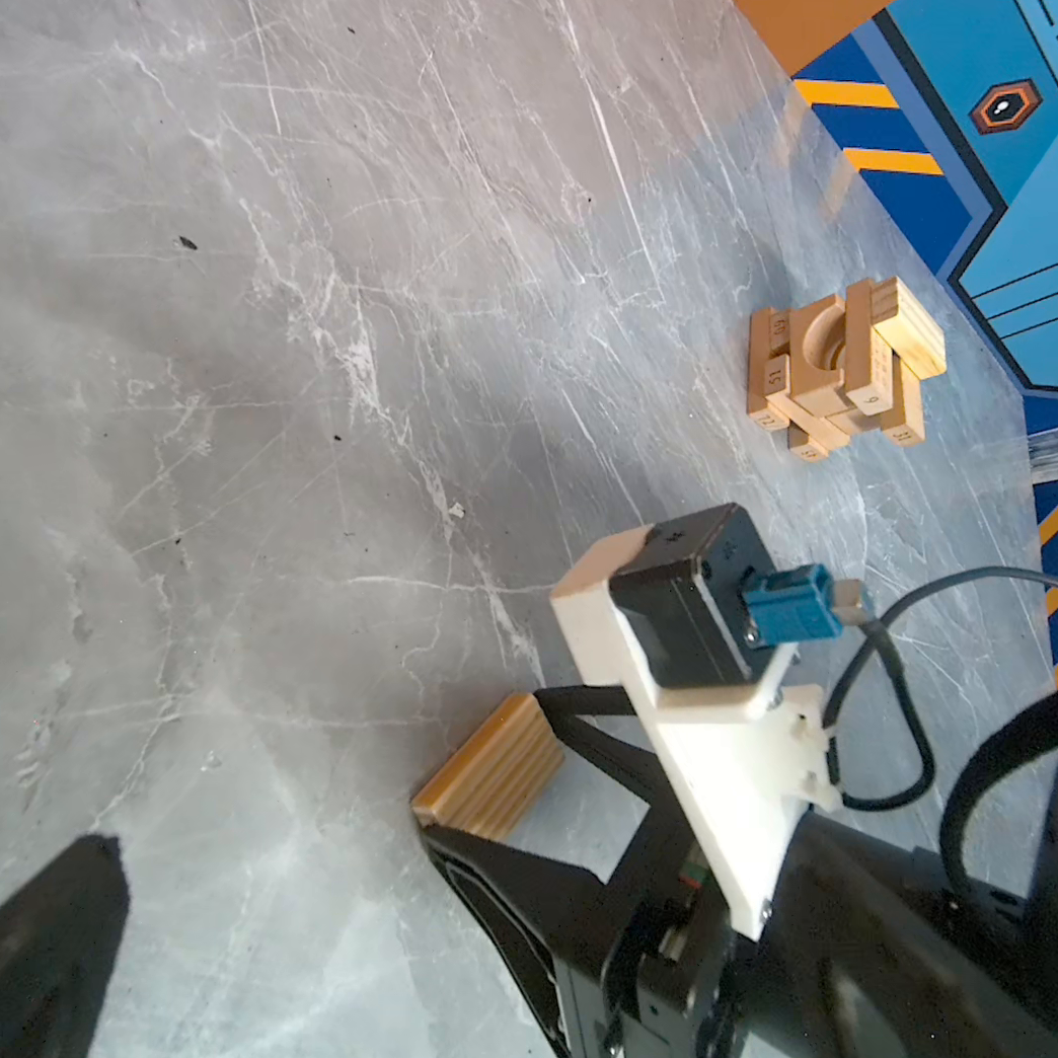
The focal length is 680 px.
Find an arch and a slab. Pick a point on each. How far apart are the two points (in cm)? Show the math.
Arch: at (844, 366), depth ≈ 40.9 cm
Slab: at (489, 776), depth ≈ 24.8 cm
Difference across the image ≈ 27.6 cm
Depth difference = 40.9 − 24.8 = 16.1 cm
Total distance = √(difference across the image² + depth difference²) = √(27.6² + 16.1²) = 32.0 cm
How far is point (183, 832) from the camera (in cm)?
20.2
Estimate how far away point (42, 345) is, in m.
0.206
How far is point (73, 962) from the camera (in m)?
0.082
